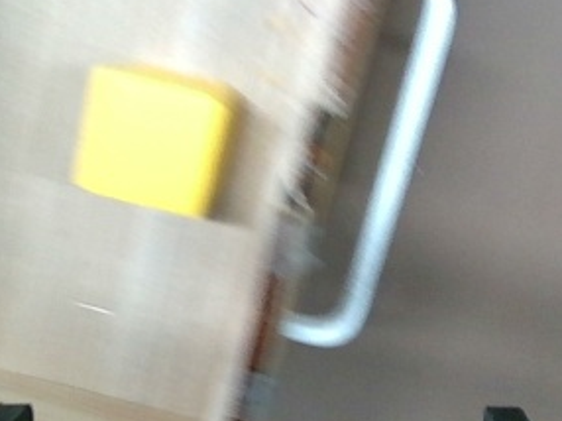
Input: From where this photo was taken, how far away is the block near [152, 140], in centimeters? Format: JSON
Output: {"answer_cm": 30.9}
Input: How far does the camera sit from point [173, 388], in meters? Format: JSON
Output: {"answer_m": 0.383}
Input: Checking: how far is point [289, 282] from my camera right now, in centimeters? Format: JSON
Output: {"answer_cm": 29.8}
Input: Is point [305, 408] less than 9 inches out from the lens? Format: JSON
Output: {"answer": false}
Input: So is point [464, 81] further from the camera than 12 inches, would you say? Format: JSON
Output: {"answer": true}
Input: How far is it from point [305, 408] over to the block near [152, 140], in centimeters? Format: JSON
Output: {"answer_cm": 25.9}
